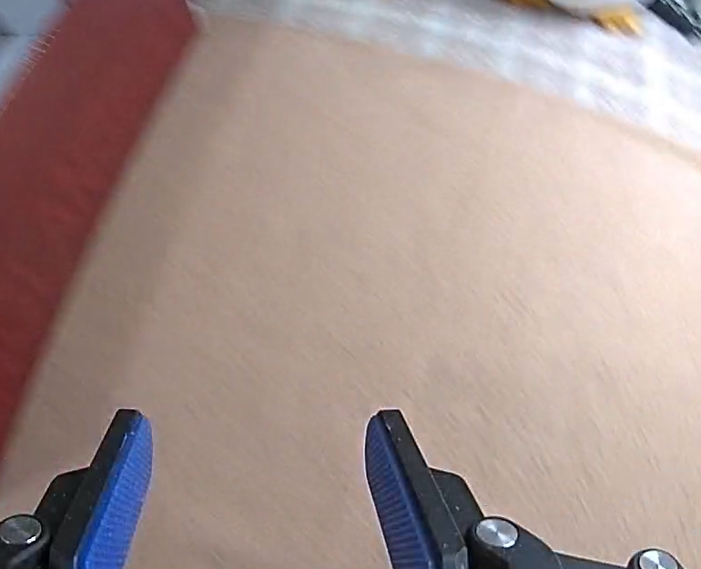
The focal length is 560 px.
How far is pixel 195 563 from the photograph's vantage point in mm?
206

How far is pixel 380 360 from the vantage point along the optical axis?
0.24 m

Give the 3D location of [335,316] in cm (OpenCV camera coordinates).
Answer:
(-0.7, 1.4, 25.0)

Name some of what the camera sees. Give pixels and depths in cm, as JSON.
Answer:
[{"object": "box", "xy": [36, 229], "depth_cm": 22.2}]

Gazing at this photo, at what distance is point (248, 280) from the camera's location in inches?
10.16

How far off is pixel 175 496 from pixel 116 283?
10.9 cm

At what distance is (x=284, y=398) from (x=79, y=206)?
13.6 cm

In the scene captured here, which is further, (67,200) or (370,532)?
(67,200)

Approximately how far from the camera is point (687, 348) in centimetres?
23.6

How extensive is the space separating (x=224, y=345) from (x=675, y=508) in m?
0.22

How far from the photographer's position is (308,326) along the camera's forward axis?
24.8 cm

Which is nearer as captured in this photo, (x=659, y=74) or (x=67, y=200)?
(x=67, y=200)

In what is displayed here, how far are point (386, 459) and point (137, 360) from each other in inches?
6.95

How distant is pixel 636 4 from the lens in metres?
0.34

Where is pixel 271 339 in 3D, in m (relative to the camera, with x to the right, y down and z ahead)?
(-0.034, 0.024, 0.246)

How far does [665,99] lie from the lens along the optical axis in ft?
0.98

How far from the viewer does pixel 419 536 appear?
0.260ft

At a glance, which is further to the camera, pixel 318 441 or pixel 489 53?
pixel 489 53
